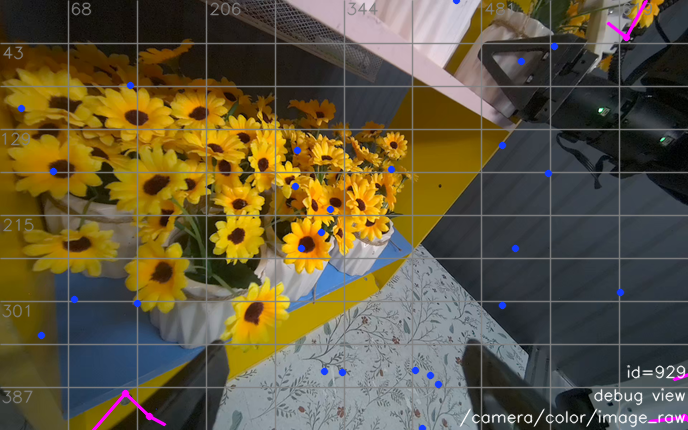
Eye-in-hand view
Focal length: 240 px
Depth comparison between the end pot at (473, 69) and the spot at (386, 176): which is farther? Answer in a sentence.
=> Comparing the end pot at (473, 69) with the spot at (386, 176), the object at greater depth is the end pot at (473, 69).
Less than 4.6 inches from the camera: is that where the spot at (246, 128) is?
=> no
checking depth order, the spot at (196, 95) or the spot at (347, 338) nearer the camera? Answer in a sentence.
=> Looking at the spot at (196, 95) and the spot at (347, 338), what sits nearer the lens is the spot at (196, 95).
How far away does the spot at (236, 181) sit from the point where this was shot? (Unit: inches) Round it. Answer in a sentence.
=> From the lens, the spot at (236, 181) is about 7 inches away.
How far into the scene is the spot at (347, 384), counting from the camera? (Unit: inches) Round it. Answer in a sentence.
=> The z-distance from the camera to the spot at (347, 384) is 15 inches.
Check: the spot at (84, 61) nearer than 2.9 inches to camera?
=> no
